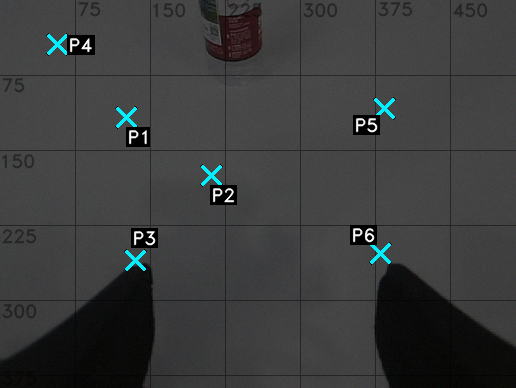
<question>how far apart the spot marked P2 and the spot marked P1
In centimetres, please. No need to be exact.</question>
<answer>13</answer>
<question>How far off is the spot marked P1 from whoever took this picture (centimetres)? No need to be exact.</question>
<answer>49</answer>
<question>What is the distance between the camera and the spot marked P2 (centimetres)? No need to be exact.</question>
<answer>43</answer>
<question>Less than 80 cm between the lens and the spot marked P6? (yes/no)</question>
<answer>yes</answer>
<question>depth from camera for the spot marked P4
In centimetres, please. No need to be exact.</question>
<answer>57</answer>
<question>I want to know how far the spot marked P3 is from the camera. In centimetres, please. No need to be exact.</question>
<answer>38</answer>
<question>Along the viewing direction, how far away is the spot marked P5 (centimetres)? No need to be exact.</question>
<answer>48</answer>
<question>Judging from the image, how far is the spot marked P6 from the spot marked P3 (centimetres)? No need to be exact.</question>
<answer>20</answer>
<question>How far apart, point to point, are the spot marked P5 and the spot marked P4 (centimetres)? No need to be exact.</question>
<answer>41</answer>
